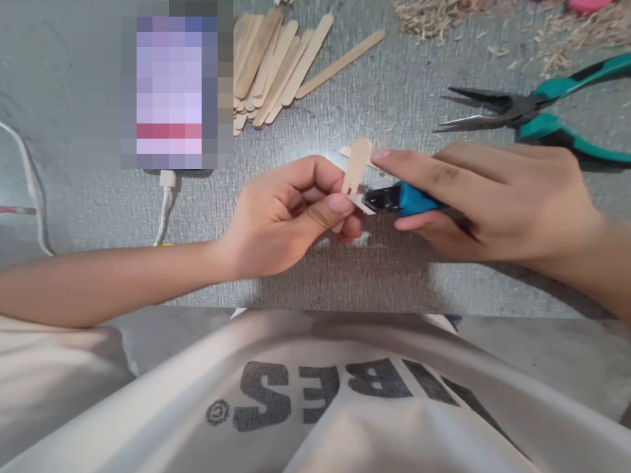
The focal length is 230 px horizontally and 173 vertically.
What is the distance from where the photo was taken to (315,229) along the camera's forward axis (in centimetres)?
15.1

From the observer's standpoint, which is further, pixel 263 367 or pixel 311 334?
pixel 311 334

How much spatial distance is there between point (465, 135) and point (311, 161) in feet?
0.516

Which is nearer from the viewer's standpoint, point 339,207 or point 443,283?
point 339,207

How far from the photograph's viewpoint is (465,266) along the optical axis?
0.239 metres

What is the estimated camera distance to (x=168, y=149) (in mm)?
220

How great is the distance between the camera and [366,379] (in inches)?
7.06

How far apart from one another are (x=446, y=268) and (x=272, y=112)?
9.73 inches

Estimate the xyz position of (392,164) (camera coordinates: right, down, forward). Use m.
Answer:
(0.044, -0.056, 0.150)

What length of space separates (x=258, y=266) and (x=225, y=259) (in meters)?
0.026

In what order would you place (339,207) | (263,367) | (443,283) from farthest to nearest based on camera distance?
1. (443,283)
2. (263,367)
3. (339,207)

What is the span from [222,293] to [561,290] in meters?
0.323

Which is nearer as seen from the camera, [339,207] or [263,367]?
[339,207]

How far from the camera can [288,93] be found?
0.685 ft

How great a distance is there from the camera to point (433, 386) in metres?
0.173

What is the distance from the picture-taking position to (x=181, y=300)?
0.238 m

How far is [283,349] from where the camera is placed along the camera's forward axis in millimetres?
217

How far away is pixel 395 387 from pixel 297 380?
7.5 cm

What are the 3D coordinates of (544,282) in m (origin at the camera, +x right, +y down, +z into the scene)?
(0.205, 0.057, 0.244)

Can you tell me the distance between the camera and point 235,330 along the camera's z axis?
213mm

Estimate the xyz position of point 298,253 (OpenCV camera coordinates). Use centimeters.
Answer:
(-1.2, 1.4, 14.9)

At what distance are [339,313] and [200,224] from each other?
218 millimetres

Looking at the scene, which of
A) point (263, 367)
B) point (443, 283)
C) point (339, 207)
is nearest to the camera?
point (339, 207)
